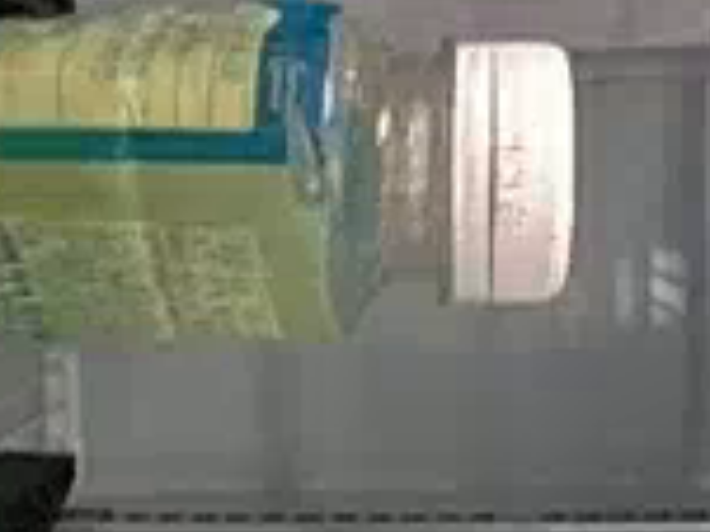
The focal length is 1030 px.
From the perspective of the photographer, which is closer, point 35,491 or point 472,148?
point 472,148

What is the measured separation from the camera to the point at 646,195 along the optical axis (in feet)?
1.408

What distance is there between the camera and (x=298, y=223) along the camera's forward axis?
140 mm

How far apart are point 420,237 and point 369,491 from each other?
1.020 feet

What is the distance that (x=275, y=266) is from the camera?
144 mm

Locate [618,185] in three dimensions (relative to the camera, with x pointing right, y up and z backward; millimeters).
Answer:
(113, 34, -430)

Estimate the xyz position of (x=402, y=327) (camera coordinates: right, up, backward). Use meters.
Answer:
(0.021, -0.026, -0.444)

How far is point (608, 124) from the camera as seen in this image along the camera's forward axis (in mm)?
429

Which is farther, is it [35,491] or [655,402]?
[655,402]

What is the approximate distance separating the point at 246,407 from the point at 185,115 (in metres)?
0.330

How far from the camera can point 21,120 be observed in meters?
0.139

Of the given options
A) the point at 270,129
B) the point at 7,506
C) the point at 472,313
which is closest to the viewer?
the point at 270,129

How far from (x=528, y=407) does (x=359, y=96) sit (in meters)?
0.318

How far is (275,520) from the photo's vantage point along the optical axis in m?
0.416

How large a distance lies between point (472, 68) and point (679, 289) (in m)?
0.310

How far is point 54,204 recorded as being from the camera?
0.460 feet

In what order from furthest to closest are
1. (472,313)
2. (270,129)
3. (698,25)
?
(472,313) > (698,25) > (270,129)

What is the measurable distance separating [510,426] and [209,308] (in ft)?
1.025

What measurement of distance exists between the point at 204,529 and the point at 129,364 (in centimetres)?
8.5

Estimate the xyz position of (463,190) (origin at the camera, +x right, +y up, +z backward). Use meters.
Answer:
(0.016, 0.011, -0.147)

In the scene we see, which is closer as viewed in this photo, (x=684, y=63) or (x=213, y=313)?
(x=213, y=313)

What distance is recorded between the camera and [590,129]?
0.429 m

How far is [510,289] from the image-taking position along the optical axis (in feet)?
0.500
